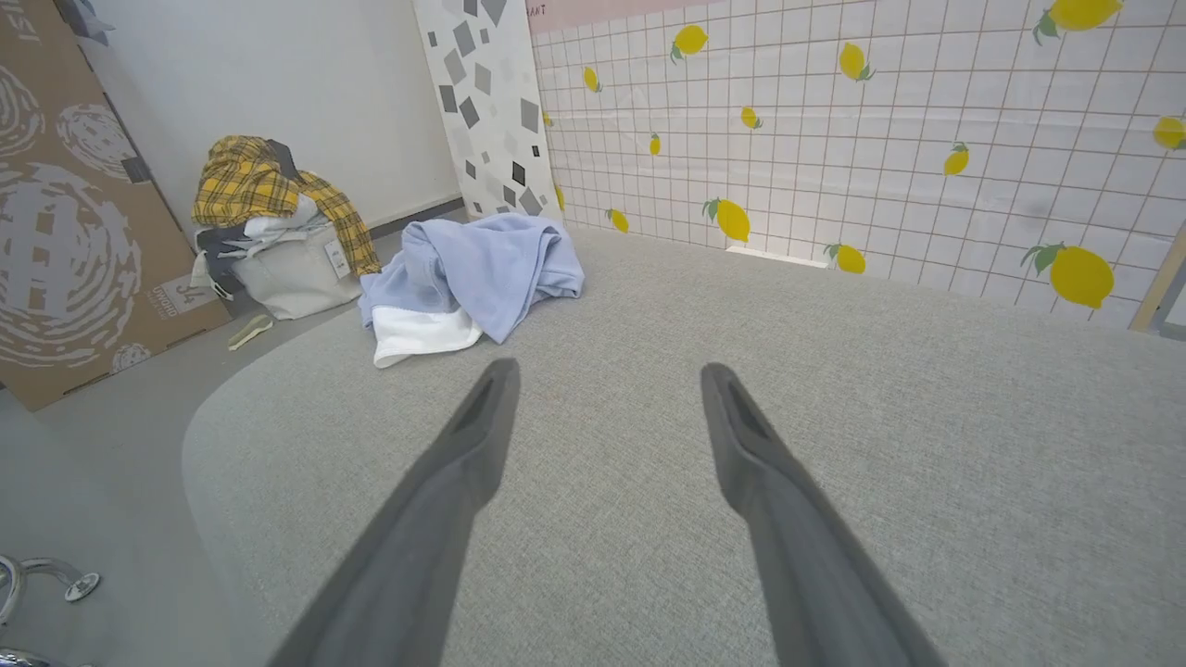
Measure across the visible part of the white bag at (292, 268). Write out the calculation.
Physical size ≈ 23.5 cm
Edges: (283, 241), (309, 314)
Size in the image = √((309 - 283)² + (314 - 241)²) = 77 px
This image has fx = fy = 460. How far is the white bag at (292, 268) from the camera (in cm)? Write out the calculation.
Depth = focal length × physical size / size in the image = 460 × 23.5 / 77 = 140.4 cm
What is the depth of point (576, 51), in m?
1.094
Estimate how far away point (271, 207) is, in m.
1.234
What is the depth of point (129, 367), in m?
1.410
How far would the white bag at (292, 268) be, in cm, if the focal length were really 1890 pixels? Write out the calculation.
Depth = focal length × physical size / size in the image = 1890 × 23.5 / 77 = 576.8 cm
